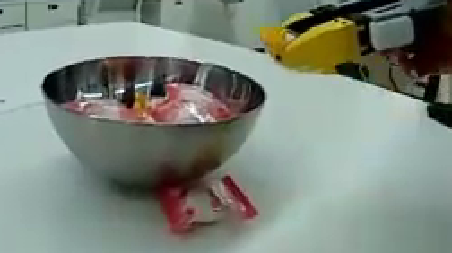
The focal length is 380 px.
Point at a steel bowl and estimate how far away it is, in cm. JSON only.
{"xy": [155, 131], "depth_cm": 25.1}
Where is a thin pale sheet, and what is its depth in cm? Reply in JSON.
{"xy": [4, 106], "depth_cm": 48.7}
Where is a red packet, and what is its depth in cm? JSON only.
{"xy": [208, 205], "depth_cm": 29.0}
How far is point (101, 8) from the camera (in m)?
2.632
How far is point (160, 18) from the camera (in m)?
3.005
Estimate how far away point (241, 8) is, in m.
4.237
